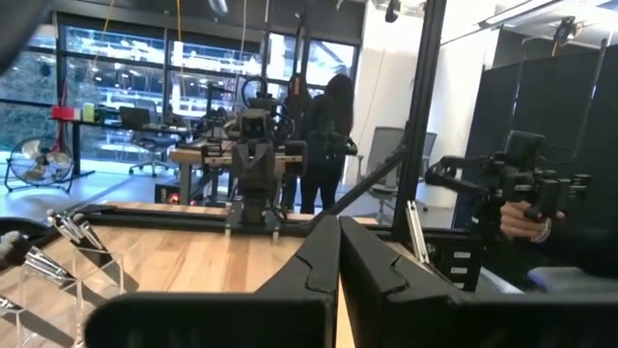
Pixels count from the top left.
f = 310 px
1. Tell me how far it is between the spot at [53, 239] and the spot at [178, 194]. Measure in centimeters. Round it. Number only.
188
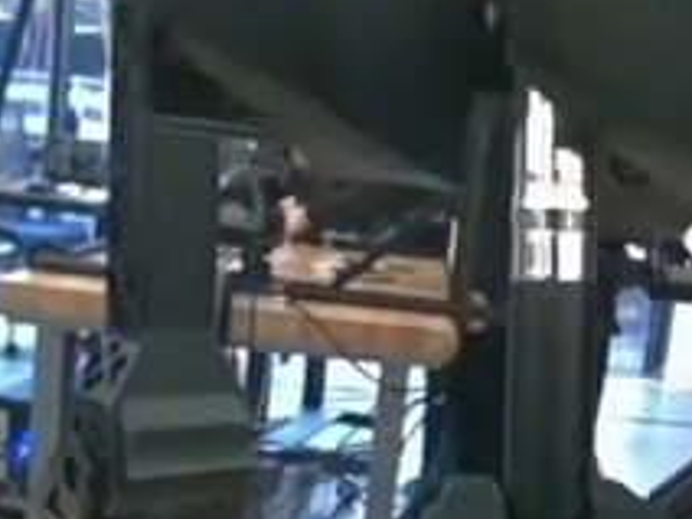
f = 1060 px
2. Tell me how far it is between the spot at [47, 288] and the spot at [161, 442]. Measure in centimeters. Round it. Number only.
132
